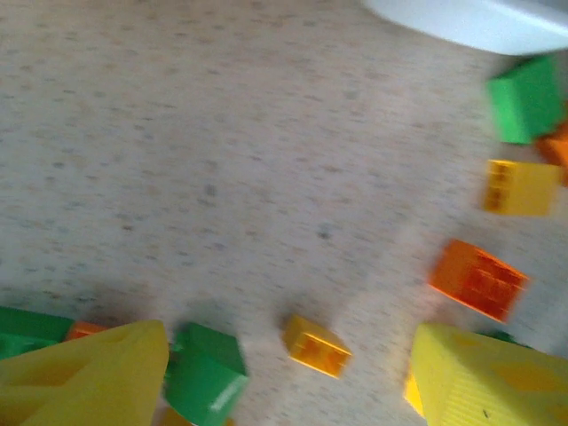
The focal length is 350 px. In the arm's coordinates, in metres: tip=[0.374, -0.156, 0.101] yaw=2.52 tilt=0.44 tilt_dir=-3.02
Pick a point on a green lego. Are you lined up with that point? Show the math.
Green lego: at (525, 95)
Going straight down, the gripper lands at: (233, 251)
Error right in the picture ≈ 0.158 m
Error up in the picture ≈ 0.080 m
Picture right, in the arm's axes = (cos(yaw), sin(yaw)) = (cos(2.52), sin(2.52)) = (-0.813, 0.582)
Picture up, in the arm's axes = (-sin(yaw), cos(yaw)) = (-0.582, -0.813)
Move = error right · picture right + error up · picture up = 0.158 · (-0.813, 0.582) + 0.080 · (-0.582, -0.813) = (-0.175, 0.027) m
Goal = tip + move = (0.374, -0.156) + (-0.175, 0.027) = (0.199, -0.129) m
Length of the move = √((-0.175)² + 0.027²) = 0.177 m
Lined up (within 0.02 m)? 0.177 ≥ 0.02, so no
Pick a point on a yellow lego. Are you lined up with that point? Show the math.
Yellow lego: at (312, 345)
Going straight down, the gripper lands at: (233, 251)
Error right in the picture ≈ 0.035 m
Error up in the picture ≈ -0.046 m
Picture right, in the arm's axes = (cos(yaw), sin(yaw)) = (cos(2.52), sin(2.52)) = (-0.813, 0.582)
Picture up, in the arm's axes = (-sin(yaw), cos(yaw)) = (-0.582, -0.813)
Move = error right · picture right + error up · picture up = 0.035 · (-0.813, 0.582) + (-0.046) · (-0.582, -0.813) = (-0.002, 0.058) m
Goal = tip + move = (0.374, -0.156) + (-0.002, 0.058) = (0.372, -0.098) m
Length of the move = √((-0.002)² + 0.058²) = 0.058 m
Lined up (within 0.02 m)? 0.058 ≥ 0.02, so no
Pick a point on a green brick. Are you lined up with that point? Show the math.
Green brick: at (27, 332)
Going straight down, the gripper lands at: (233, 251)
Error right in the picture ≈ -0.088 m
Error up in the picture ≈ -0.023 m
Picture right, in the arm's axes = (cos(yaw), sin(yaw)) = (cos(2.52), sin(2.52)) = (-0.813, 0.582)
Picture up, in the arm's axes = (-sin(yaw), cos(yaw)) = (-0.582, -0.813)
Move = error right · picture right + error up · picture up = -0.088 · (-0.813, 0.582) + (-0.023) · (-0.582, -0.813) = (0.085, -0.033) m
Goal = tip + move = (0.374, -0.156) + (0.085, -0.033) = (0.459, -0.189) m
Length of the move = √(0.085² + (-0.033)²) = 0.091 m
Lined up (within 0.02 m)? 0.091 ≥ 0.02, so no
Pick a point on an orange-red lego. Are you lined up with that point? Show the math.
Orange-red lego: at (470, 275)
Going straight down, the gripper lands at: (233, 251)
Error right in the picture ≈ 0.129 m
Error up in the picture ≈ -0.019 m
Picture right, in the arm's axes = (cos(yaw), sin(yaw)) = (cos(2.52), sin(2.52)) = (-0.813, 0.582)
Picture up, in the arm's axes = (-sin(yaw), cos(yaw)) = (-0.582, -0.813)
Move = error right · picture right + error up · picture up = 0.129 · (-0.813, 0.582) + (-0.019) · (-0.582, -0.813) = (-0.094, 0.091) m
Goal = tip + move = (0.374, -0.156) + (-0.094, 0.091) = (0.280, -0.065) m
Length of the move = √((-0.094)² + 0.091²) = 0.131 m
Lined up (within 0.02 m)? 0.131 ≥ 0.02, so no
